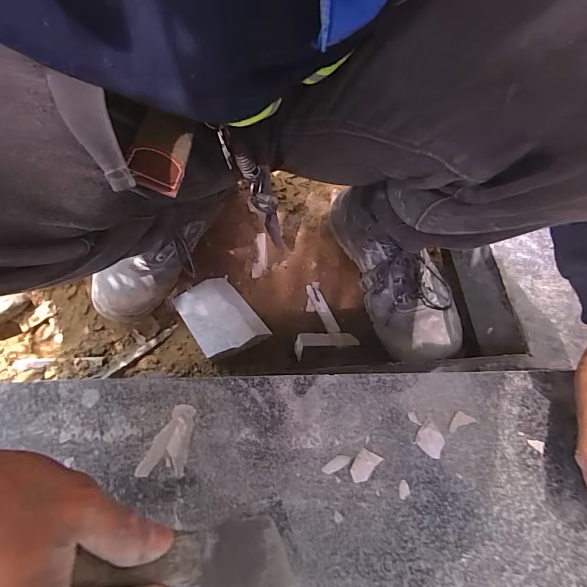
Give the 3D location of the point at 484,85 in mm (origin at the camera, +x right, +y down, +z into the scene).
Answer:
(71, -77, 137)

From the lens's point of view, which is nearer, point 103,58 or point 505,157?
point 505,157

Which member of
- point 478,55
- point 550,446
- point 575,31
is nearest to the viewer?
point 575,31

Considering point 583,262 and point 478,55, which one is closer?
point 478,55

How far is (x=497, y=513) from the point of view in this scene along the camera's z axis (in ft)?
0.864

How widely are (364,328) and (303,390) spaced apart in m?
0.256

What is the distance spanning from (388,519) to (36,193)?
0.975ft

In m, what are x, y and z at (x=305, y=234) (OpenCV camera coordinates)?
(0.020, -0.097, 0.609)

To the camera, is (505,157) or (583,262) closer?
(505,157)

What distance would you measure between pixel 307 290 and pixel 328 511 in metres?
0.320

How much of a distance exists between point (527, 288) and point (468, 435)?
186 mm

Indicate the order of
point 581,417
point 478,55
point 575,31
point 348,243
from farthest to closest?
1. point 348,243
2. point 581,417
3. point 478,55
4. point 575,31

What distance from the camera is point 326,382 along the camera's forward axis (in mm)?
304

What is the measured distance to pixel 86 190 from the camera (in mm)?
207

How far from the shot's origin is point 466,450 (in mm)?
280

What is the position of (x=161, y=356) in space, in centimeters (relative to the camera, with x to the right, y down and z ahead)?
(-18.0, 8.6, 50.4)

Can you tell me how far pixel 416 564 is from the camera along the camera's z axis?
251mm

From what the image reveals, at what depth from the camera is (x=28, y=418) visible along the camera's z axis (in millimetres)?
294

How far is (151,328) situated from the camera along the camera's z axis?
1.827 feet

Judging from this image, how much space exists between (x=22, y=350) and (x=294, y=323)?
0.395 meters

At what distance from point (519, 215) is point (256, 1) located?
16.1cm

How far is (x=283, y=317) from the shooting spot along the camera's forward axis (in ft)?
1.748

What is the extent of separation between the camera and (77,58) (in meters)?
0.170
